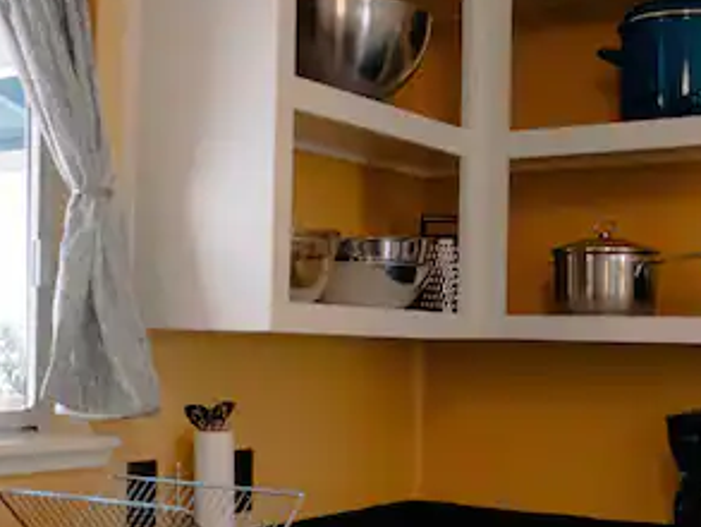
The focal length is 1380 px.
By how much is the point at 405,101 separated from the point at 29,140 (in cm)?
105

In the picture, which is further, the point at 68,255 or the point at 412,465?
the point at 412,465

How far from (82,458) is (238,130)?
590 mm

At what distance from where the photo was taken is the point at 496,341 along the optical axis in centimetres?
312

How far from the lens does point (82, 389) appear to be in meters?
2.10

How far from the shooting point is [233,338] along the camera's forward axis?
261 cm

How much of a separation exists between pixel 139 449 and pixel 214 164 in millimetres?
522

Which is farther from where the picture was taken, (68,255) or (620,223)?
(620,223)

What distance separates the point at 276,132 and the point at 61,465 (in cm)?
63

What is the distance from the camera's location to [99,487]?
2272 mm

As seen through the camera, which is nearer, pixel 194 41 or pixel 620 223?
pixel 194 41

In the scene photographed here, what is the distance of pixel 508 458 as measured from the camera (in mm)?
3079

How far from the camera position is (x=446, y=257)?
271 cm

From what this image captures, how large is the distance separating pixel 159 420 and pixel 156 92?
1.87ft

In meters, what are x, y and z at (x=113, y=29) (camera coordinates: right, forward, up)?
(-0.40, 2.33, 0.39)

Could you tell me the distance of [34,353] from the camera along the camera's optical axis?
2.26 m

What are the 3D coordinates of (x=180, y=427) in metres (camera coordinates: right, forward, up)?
(-0.31, 2.46, -0.30)

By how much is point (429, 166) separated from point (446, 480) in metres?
0.72

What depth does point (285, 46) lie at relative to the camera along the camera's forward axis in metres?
2.20

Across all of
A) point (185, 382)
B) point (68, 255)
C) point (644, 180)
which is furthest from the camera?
point (644, 180)

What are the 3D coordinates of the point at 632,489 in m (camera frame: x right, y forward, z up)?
(0.59, 2.91, -0.48)

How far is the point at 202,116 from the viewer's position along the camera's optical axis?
7.41 ft

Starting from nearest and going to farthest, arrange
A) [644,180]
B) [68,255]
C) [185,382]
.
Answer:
[68,255]
[185,382]
[644,180]
